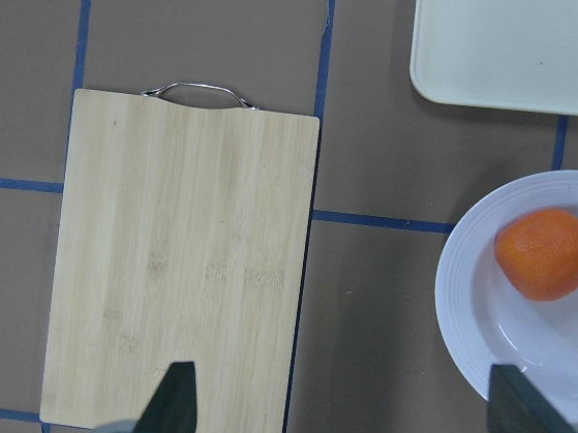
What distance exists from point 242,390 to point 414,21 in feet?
1.322

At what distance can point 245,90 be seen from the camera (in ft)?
1.563

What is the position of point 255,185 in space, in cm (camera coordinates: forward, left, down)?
(46.8, 3.2, -3.0)

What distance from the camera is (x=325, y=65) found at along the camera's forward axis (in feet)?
1.555

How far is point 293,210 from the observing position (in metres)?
0.469

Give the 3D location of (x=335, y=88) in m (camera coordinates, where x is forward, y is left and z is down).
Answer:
(0.474, -0.046, -0.127)

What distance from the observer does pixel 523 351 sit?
47.5 cm

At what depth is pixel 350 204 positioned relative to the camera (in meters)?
0.479

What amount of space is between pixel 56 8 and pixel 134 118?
5.37 inches

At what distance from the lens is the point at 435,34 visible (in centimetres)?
46.8

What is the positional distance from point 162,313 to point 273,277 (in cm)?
11.6

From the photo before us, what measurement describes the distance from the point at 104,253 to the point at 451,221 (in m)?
0.347

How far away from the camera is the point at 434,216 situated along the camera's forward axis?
0.480m

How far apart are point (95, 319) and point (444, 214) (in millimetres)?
364

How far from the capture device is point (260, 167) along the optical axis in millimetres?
468

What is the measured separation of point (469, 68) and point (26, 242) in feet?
1.561

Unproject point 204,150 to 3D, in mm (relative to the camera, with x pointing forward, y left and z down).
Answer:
(469, 83, -65)

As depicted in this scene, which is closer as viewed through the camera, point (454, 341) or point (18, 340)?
point (454, 341)

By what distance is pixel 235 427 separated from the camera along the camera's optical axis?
0.476 metres
